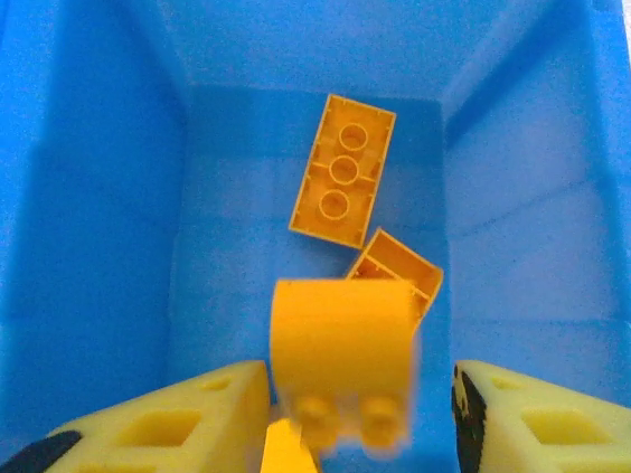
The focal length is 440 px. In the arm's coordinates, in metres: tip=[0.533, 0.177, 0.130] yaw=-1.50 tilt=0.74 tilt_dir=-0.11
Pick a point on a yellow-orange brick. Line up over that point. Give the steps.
Yellow-orange brick: at (341, 352)
Going straight down, the gripper lands at: (359, 384)
Error right in the image: about -0.005 m
Error up in the image: about 0.006 m
Image right, in the arm's axes = (cos(yaw), sin(yaw)) = (cos(-1.50), sin(-1.50)) = (0.071, -0.997)
Image up, in the arm's axes = (-sin(yaw), cos(yaw)) = (0.997, 0.071)
Move = error right * image right + error up * image up = -0.005 * (0.071, -0.997) + 0.006 * (0.997, 0.071) = (0.006, 0.005) m
New position = tip + move = (0.533, 0.177) + (0.006, 0.005) = (0.539, 0.182) m
Length of the move = sqrt(0.006^2 + 0.005^2) = 0.008 m
Lined up to begin with (within 0.02 m)? 0.008 < 0.02, so yes
